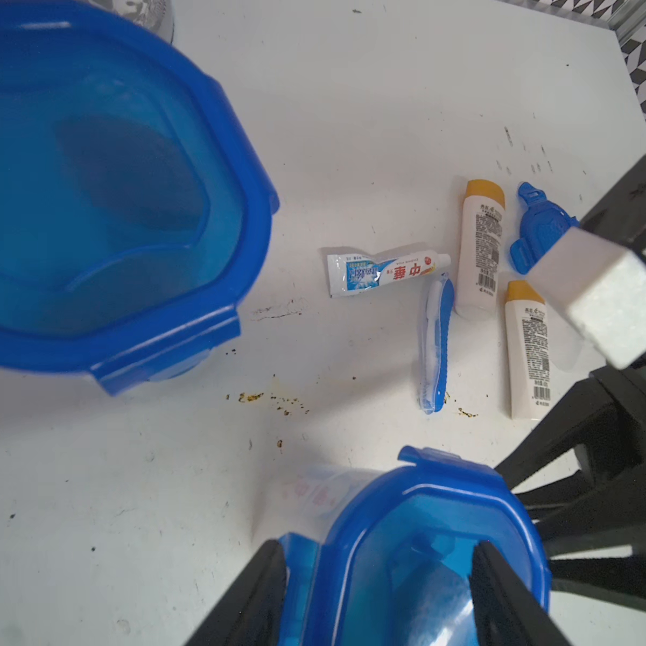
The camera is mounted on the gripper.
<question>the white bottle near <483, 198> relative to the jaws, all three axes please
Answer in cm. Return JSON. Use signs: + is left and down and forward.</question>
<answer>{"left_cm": -10.6, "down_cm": -5.3, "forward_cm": 27.7}</answer>
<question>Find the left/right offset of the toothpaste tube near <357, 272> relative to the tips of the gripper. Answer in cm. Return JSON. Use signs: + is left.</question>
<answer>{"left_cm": 0.3}</answer>
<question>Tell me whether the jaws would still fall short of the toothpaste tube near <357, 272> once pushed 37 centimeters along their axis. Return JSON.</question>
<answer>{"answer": false}</answer>
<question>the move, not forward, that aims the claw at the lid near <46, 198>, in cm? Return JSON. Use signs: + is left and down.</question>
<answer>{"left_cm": 7.5, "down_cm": -7.9}</answer>
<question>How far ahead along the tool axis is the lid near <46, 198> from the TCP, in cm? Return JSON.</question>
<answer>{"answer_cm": 2.9}</answer>
